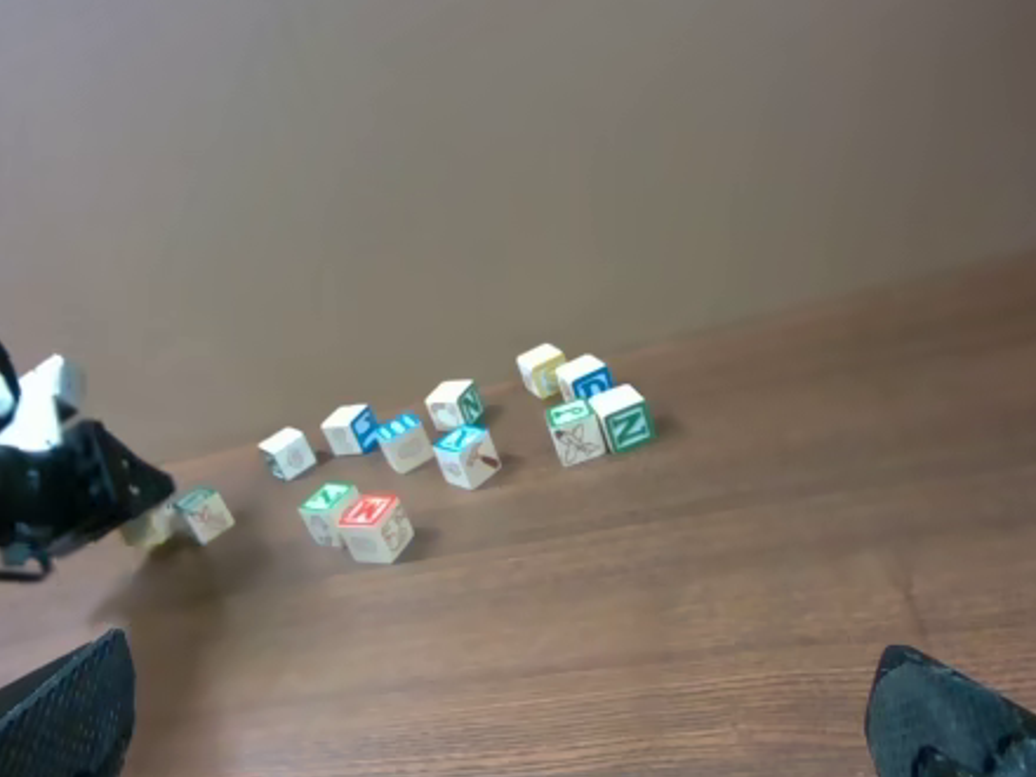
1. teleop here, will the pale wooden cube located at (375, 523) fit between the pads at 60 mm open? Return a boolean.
True
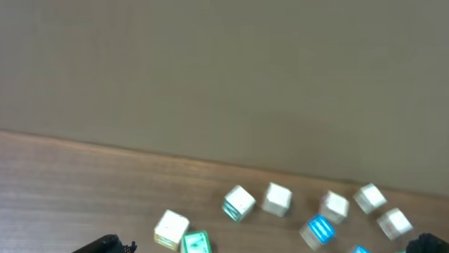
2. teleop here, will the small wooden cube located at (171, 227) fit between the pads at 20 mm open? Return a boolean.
False
